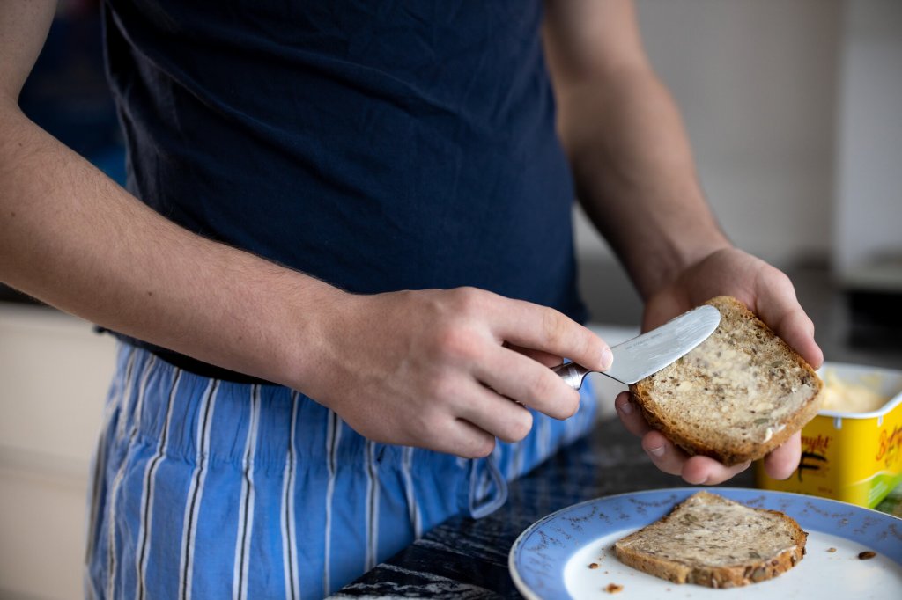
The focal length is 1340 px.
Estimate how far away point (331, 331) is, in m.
0.730
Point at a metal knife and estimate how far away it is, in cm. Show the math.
Position in the image: (650, 347)
Edges: (567, 384), (719, 319)
Apparent span = √((719 − 567)² + (384 − 319)²) = 165 px
True span ≈ 9.8 cm
Depth = focal length × true span / apparent span = 1340 × 9.8 / 165 = 79.6 cm
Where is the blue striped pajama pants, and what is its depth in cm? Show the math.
Position in the image: (265, 488)
Edges: (92, 492), (590, 423)
Apparent span = √((590 − 92)² + (492 − 423)²) = 503 px
True span ≈ 31.7 cm
Depth = focal length × true span / apparent span = 1340 × 31.7 / 503 = 84.4 cm
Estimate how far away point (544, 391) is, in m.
0.720
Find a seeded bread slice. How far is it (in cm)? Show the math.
Position in the image: (733, 391)
Edges: (644, 413), (814, 371)
Apparent span = √((814 − 644)² + (413 − 371)²) = 175 px
True span ≈ 10.7 cm
Depth = focal length × true span / apparent span = 1340 × 10.7 / 175 = 81.9 cm
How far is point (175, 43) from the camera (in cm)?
83.0
